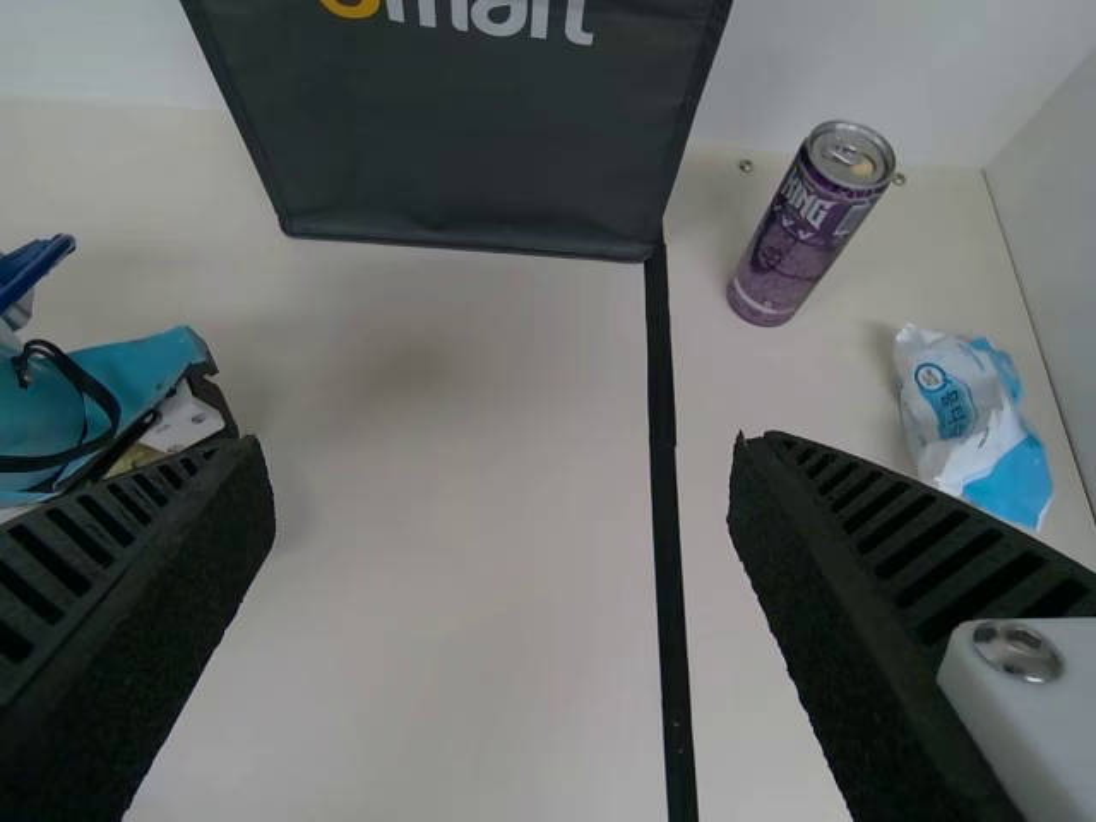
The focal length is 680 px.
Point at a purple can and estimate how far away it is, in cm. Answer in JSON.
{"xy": [843, 170], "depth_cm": 39.7}
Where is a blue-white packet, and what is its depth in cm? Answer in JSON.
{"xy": [971, 444], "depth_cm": 43.0}
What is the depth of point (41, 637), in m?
0.068
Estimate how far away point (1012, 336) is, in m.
0.541
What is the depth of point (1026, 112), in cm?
55.8
